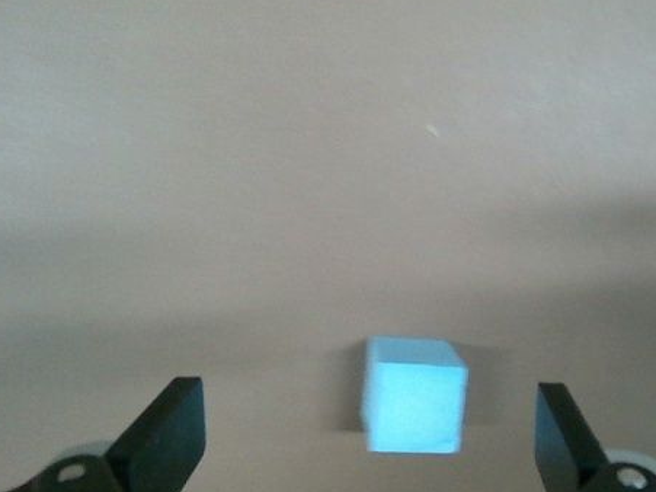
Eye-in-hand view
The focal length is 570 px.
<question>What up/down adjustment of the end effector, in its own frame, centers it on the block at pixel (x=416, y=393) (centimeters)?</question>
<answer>down by 7.8</answer>
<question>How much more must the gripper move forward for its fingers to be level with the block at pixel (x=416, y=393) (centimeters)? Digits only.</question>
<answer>19.1</answer>
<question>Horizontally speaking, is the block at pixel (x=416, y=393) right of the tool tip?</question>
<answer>yes</answer>
